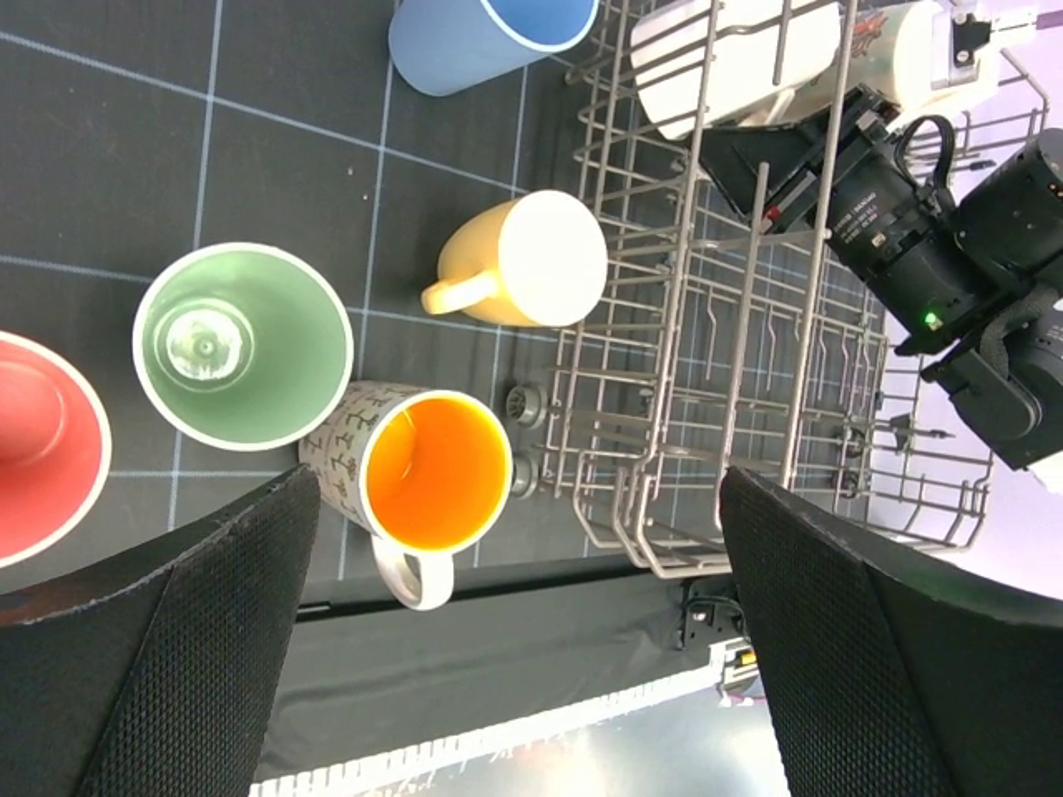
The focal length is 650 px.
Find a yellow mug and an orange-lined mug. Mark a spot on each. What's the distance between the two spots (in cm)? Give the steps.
Yellow mug: pixel (525, 264), depth ~ 37.7 cm
Orange-lined mug: pixel (411, 460), depth ~ 44.1 cm
Difference in the image plane ~ 14.2 cm
Depth difference = 44.1 - 37.7 = 6.4 cm
Distance = sqrt(difference in the image plane**2 + depth difference**2) = sqrt(14.2**2 + 6.4**2) = 15.6 cm
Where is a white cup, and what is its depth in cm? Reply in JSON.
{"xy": [743, 67], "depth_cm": 39.1}
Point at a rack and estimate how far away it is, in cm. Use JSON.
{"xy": [766, 316], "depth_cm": 66.9}
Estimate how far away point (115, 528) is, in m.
0.358
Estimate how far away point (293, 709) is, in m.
0.419
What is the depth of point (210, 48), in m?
0.367
